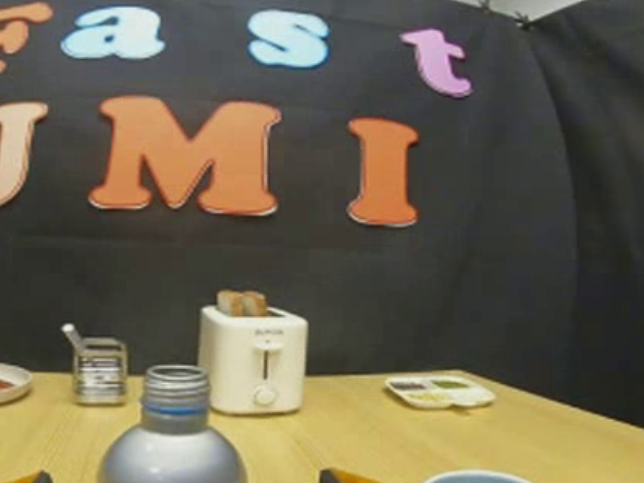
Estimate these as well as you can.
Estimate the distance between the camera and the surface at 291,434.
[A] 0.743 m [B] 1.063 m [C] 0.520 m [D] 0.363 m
C
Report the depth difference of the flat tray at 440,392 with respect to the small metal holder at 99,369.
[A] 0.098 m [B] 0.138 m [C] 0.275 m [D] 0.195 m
B
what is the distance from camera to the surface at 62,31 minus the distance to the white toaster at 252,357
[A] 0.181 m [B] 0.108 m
A
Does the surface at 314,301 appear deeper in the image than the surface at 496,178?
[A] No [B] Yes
A
